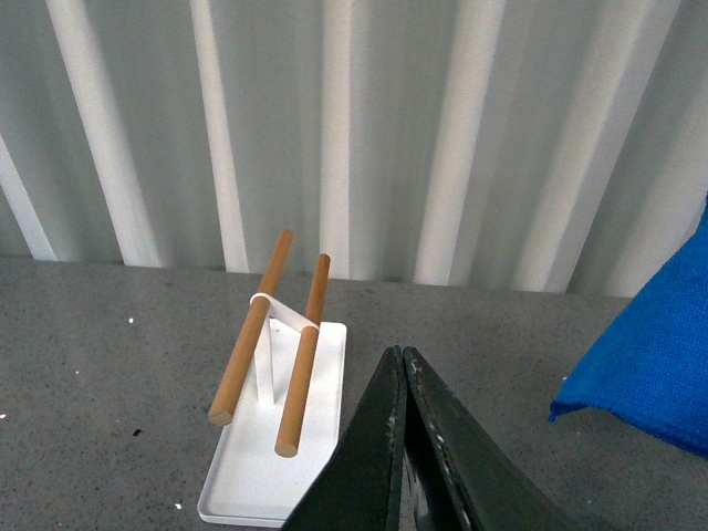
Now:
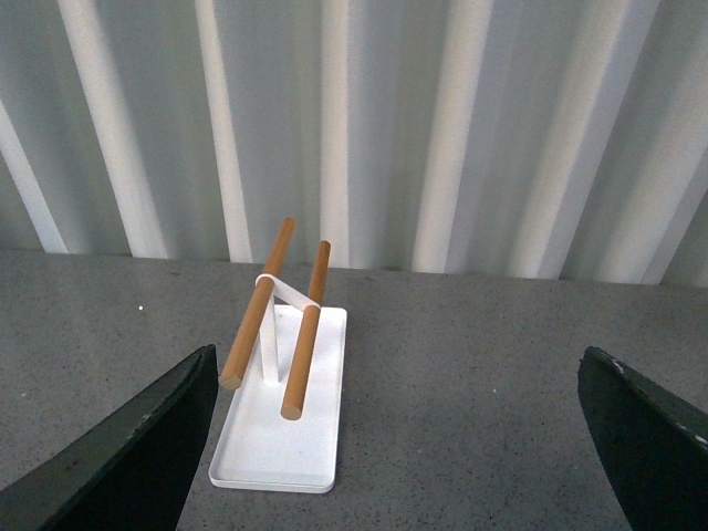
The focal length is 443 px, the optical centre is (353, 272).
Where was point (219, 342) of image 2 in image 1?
[212, 359]
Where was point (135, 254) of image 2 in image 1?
[127, 263]
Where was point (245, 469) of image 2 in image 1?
[236, 502]
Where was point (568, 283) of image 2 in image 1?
[576, 297]
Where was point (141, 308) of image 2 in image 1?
[131, 320]
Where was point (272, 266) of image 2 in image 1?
[268, 283]
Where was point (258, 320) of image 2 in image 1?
[252, 345]
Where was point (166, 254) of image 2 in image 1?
[159, 263]
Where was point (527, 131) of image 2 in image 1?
[536, 139]
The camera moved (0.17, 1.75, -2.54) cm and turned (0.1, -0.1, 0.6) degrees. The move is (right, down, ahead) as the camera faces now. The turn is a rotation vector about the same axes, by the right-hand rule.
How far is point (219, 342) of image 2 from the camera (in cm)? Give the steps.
In image 1: (212, 359)
Lens distortion: small
Corrected for the turn = (212, 359) rotated by (-0.1, 0.1, -0.6) degrees = (214, 361)
Parallax in y = 361 - 342 = 19 px
Pixels from centre = 361 - 272 = 89 px
Depth = (focal length × move down - pixels from centre × move ahead) / parallax = (443 × 1.75 - 89 × (-2.54)) / 19 = (775.25 - (-226.06)) / 19 = 1001.31 / 19 = 52.7 cm
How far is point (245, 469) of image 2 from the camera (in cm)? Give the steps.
In image 1: (236, 502)
Lens distortion: small
Corrected for the turn = (236, 502) rotated by (-0.1, 0.1, -0.6) degrees = (239, 504)
Parallax in y = 504 - 469 = 35 px
Pixels from centre = 504 - 272 = 232 px
Depth = (focal length × move down - pixels from centre × move ahead) / parallax = (443 × 1.75 - 232 × (-2.54)) / 35 = (775.25 - (-589.28)) / 35 = 1364.53 / 35 = 39.0 cm
